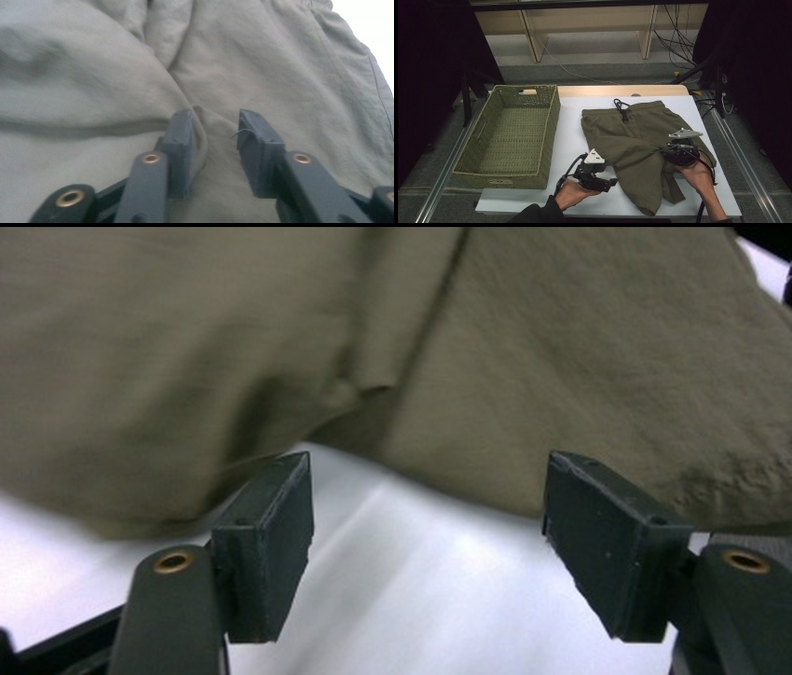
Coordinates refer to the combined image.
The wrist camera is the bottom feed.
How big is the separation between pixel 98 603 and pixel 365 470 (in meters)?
0.096

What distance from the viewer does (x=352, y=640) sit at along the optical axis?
0.424 ft

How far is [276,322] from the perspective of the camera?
0.520ft

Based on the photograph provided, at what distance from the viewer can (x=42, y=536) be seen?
0.399ft

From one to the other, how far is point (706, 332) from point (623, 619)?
0.706ft

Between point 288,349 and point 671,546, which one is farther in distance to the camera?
point 288,349

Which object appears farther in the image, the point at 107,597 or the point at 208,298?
the point at 208,298

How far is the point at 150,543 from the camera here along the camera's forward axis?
12.1 cm

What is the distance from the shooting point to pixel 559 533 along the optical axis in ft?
0.312

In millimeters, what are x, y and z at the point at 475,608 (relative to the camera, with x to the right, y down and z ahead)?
(29, 57, 146)

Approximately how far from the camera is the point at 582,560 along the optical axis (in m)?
0.086

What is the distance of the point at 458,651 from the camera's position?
0.451 ft

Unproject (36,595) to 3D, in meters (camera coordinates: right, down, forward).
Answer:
(-0.107, 0.043, 0.120)

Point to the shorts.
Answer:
(561, 347)

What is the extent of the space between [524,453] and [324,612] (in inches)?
4.26

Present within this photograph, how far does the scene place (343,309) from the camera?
0.568 feet

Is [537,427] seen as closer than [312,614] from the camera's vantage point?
No

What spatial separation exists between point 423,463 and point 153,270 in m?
0.134
